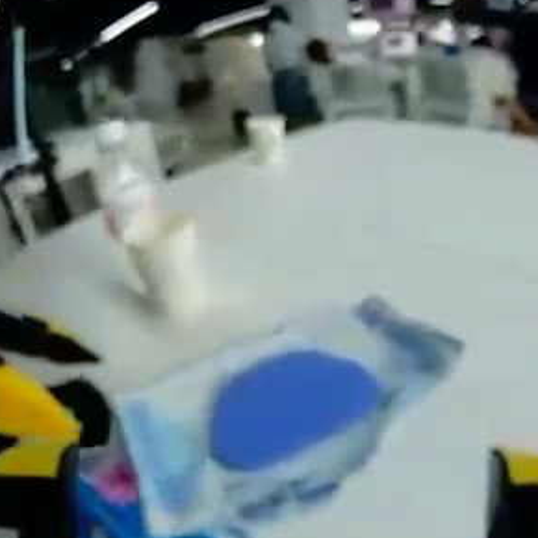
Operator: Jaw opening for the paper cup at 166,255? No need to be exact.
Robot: That'd be about 2 inches.
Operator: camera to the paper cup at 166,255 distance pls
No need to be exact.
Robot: Its depth is about 13 inches.
